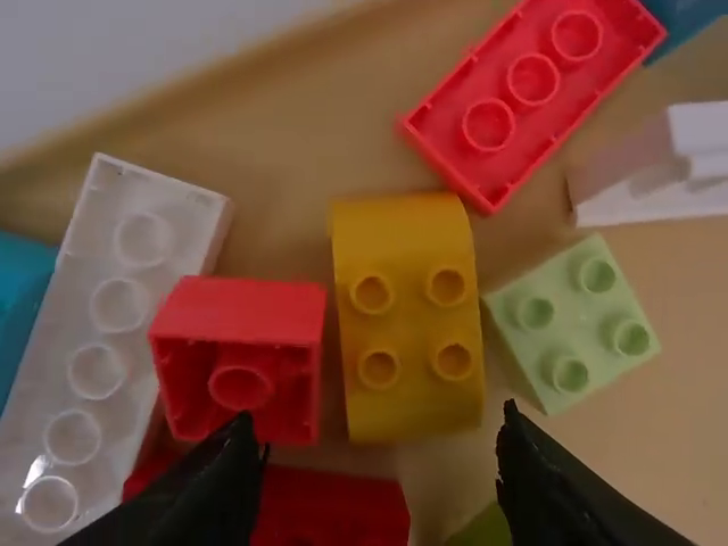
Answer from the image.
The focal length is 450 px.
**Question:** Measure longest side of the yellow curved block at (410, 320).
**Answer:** 0.057m

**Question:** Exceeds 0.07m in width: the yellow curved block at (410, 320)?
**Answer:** no

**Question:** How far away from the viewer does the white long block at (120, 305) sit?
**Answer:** 0.103m

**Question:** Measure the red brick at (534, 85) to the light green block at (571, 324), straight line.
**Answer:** 0.061m

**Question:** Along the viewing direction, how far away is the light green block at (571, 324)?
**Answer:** 0.101m

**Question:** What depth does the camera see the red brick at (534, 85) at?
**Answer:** 0.112m

